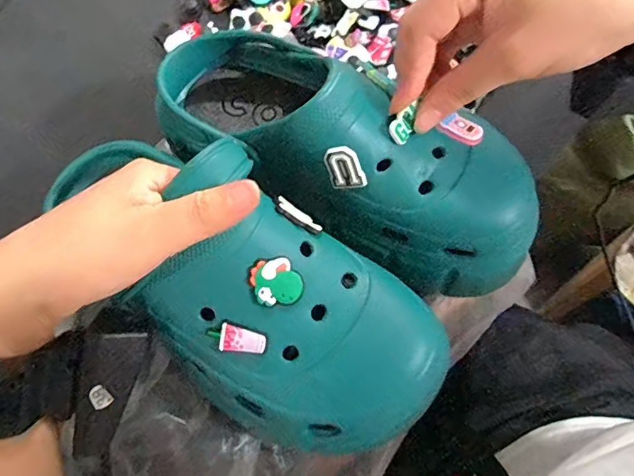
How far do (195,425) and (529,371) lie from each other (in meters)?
0.386

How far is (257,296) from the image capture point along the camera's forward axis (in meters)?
0.233

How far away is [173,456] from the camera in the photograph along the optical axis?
29.4cm

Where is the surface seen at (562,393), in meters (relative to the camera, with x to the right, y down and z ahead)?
(0.264, 0.167, 0.503)

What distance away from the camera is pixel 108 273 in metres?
0.204

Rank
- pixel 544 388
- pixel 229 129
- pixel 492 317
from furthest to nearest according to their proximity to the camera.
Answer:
pixel 544 388
pixel 492 317
pixel 229 129

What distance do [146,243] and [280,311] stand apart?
0.237 feet

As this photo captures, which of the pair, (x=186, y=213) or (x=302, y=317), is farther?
(x=302, y=317)

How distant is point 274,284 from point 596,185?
2.802ft

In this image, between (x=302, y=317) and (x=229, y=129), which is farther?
(x=229, y=129)

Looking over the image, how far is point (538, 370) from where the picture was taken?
1.704ft

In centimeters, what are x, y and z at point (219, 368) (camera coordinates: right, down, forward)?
(-5.1, 6.8, 24.3)

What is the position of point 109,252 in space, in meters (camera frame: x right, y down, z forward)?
(-0.090, 0.006, 0.202)

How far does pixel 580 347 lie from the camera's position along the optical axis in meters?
0.558

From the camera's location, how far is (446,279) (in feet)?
0.939

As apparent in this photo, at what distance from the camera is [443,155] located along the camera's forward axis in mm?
267

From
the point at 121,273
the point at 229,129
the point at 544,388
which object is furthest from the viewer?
the point at 544,388

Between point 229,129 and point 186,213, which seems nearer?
point 186,213

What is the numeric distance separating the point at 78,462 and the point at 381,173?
220 mm

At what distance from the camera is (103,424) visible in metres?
0.248

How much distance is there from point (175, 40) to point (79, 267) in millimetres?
297

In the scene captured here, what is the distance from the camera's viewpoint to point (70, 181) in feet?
0.948

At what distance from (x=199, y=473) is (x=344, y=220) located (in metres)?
0.180
